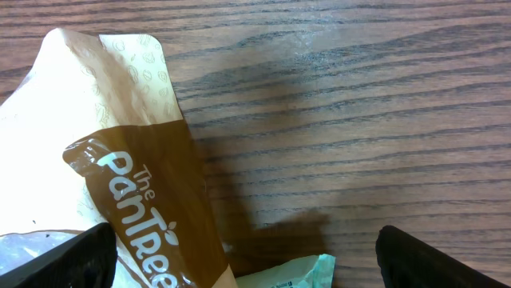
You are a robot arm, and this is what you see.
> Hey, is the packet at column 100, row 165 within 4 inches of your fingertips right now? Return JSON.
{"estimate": true}
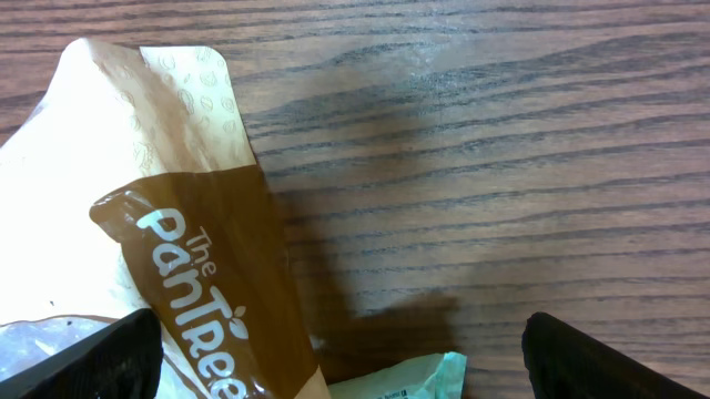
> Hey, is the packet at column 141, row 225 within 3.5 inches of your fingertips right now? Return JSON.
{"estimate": true}
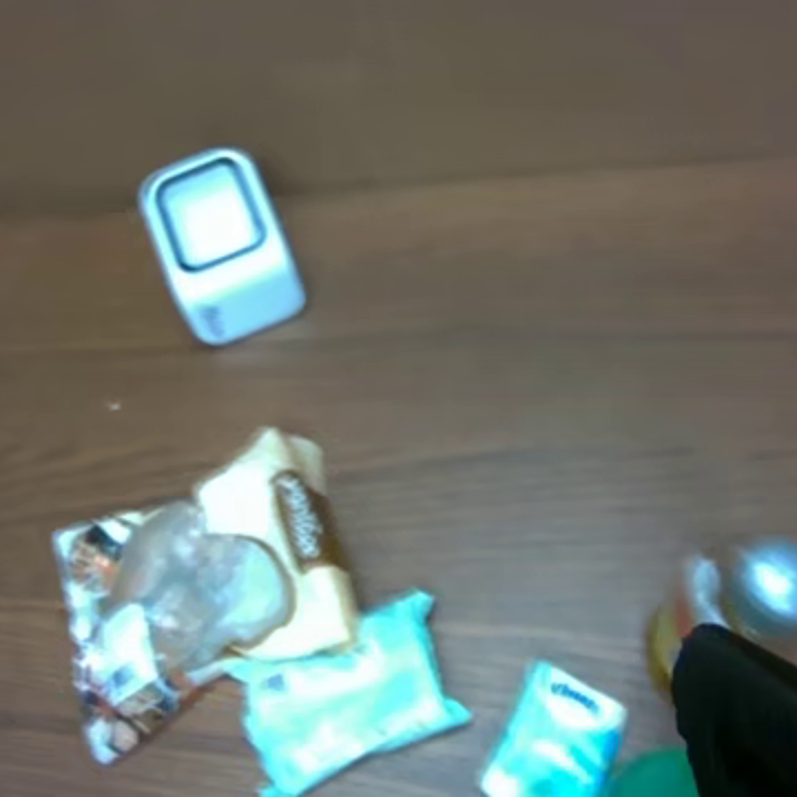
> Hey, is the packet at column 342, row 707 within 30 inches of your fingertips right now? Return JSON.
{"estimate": true}
